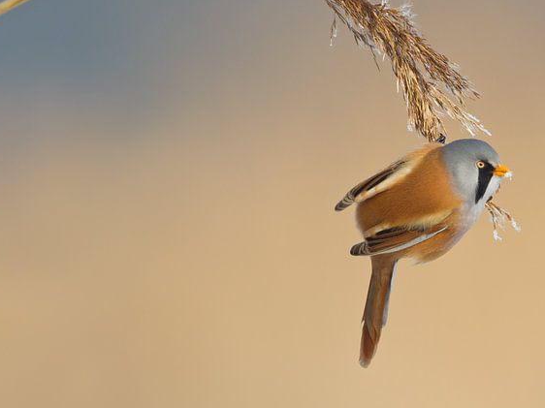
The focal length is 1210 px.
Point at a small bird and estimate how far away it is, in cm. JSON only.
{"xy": [418, 214], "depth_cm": 69.1}
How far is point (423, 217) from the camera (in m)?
0.69
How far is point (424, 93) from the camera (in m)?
0.73
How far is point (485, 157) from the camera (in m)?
0.68
